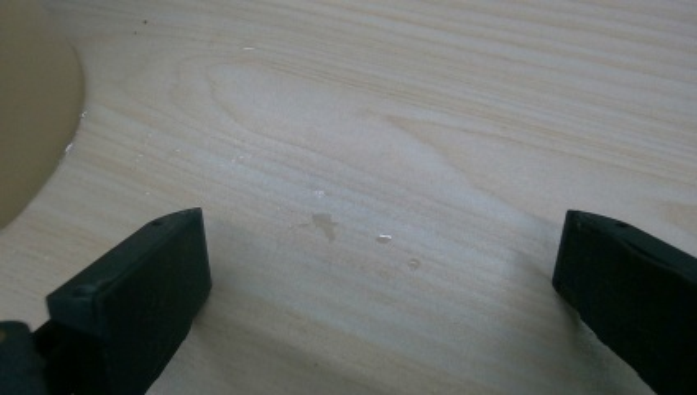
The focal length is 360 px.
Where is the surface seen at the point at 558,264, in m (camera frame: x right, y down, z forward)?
(0.053, 0.017, 0.089)

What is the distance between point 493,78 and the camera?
13.2cm

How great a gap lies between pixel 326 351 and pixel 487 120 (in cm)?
9.0

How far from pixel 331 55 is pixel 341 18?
0.071 feet

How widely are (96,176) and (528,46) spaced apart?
0.533 feet

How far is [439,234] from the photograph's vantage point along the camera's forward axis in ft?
0.34

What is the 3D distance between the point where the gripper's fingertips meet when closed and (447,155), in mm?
31

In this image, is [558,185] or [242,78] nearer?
[558,185]

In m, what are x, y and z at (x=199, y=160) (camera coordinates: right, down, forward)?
(-0.048, -0.012, 0.116)

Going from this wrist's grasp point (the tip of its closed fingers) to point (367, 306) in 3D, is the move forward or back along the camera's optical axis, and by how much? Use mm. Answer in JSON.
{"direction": "back", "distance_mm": 17}

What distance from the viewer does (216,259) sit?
0.332ft

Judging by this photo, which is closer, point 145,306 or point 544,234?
point 145,306

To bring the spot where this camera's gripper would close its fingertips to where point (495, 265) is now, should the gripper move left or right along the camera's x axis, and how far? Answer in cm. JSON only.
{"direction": "right", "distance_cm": 3.2}

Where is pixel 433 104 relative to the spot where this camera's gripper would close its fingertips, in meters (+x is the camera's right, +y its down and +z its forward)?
(0.021, -0.039, 0.014)

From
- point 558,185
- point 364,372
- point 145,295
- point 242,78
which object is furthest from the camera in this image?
point 242,78

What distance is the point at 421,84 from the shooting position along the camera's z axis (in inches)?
5.15

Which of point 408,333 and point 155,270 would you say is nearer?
point 155,270

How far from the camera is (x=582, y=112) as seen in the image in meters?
0.12

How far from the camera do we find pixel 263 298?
9.6 centimetres

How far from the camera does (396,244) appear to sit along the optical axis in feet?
0.34

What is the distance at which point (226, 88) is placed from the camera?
13.1cm

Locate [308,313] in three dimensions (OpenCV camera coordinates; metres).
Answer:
(-0.010, 0.031, 0.094)

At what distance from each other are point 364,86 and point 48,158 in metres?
0.11

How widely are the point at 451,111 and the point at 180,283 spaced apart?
10.0 cm

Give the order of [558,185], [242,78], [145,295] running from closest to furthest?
1. [145,295]
2. [558,185]
3. [242,78]

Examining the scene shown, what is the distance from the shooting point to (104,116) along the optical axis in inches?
4.92

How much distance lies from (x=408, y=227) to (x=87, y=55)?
0.14 metres
